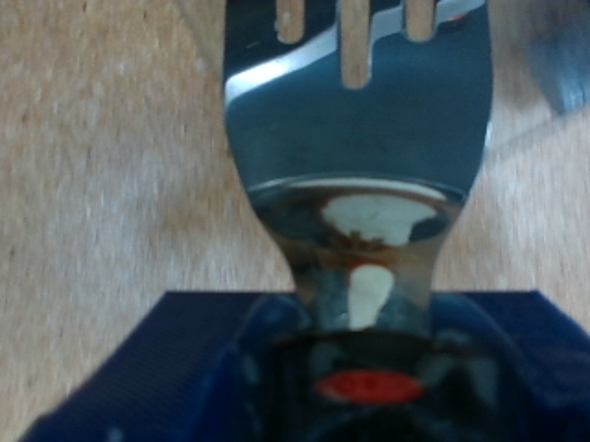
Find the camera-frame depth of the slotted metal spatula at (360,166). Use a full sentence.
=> The camera sees the slotted metal spatula at (360,166) at a depth of 10.7 centimetres.
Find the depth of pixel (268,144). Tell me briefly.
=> The camera sees pixel (268,144) at a depth of 10.8 centimetres.
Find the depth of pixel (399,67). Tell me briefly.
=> The camera sees pixel (399,67) at a depth of 10.7 centimetres.
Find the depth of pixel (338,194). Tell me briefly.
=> The camera sees pixel (338,194) at a depth of 10.7 centimetres.
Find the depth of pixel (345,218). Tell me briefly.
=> The camera sees pixel (345,218) at a depth of 10.7 centimetres.
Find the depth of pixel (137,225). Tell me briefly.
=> The camera sees pixel (137,225) at a depth of 18.2 centimetres.
